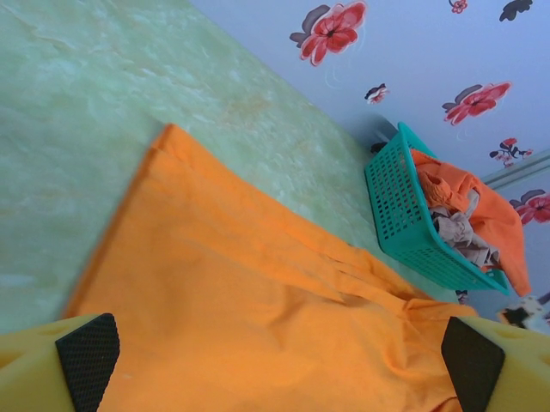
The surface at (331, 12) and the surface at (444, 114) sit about 12.8in from each other.
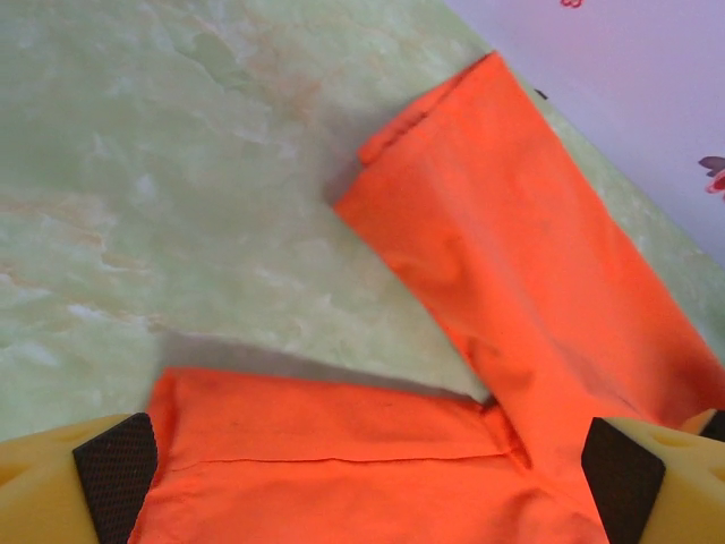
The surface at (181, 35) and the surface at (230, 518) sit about 10.6in from each other.
